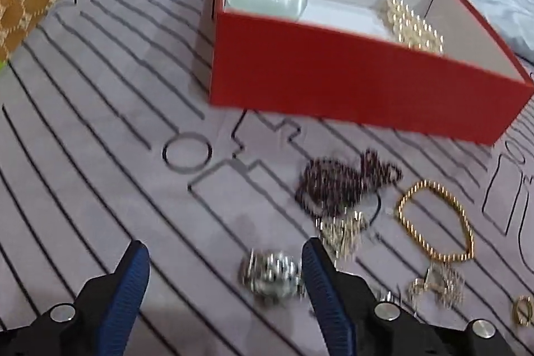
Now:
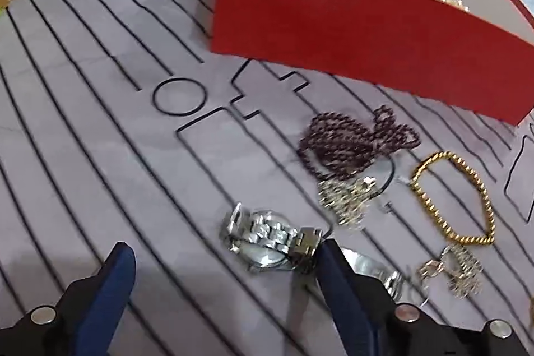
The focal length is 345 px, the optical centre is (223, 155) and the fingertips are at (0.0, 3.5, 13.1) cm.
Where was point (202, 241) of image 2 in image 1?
[222, 283]
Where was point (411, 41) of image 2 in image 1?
[390, 84]
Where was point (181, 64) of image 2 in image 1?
[184, 121]
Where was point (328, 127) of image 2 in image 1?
[320, 171]
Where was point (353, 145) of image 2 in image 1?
[344, 185]
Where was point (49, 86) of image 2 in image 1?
[66, 148]
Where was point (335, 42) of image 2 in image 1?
[321, 91]
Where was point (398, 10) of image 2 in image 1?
[378, 60]
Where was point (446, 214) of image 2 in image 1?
[428, 237]
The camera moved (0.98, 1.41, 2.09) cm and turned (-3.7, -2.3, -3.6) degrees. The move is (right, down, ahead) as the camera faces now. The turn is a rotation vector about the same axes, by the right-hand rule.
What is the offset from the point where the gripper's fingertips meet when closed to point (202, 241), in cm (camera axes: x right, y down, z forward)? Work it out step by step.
Match in image 1: (222, 283)
Lens distortion: small
Corrected for the turn = (222, 283) rotated by (3.7, 2.3, 3.6) degrees = (229, 258)
Shift in x = 229 - 202 = 27 px
Pixels from centre = 229 - 223 = 6 px
Depth = (focal length * move right - pixels from centre * move ahead) / shift = (345 * 0.98 - 6 * 2.09) / 27 = (338.1 - 12.54) / 27 = 325.56 / 27 = 12.1 cm
Right of the camera = (x - centre x) * depth / focal length = (202 - 223) * 12.1 / 345 = -0.7 cm
Down from the camera = (y - centre y) * depth / focal length = (241 - 155) * 12.1 / 345 = 3.0 cm
Offset = (right, down, depth) - fingertips = (-0.7, 3.0, 12.1) - (0.0, 3.5, 13.1) = (-0.7, -0.5, -1.0) cm
If I closed now, would that point be between the fingertips? yes
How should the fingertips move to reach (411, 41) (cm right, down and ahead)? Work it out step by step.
Match in image 1: (390, 84)
Lens distortion: too large to triangulate
Depth by eye ~ 15.2 cm
Right of the camera ~ 9.7 cm
Down from the camera ~ -5.9 cm
Offset = (right, down, depth) - fingertips = (9.7, -5.9, 15.2) - (0.0, 3.5, 13.1) = (9.7, -9.4, 2.1) cm
If I closed now, would that point be between the fingertips? no
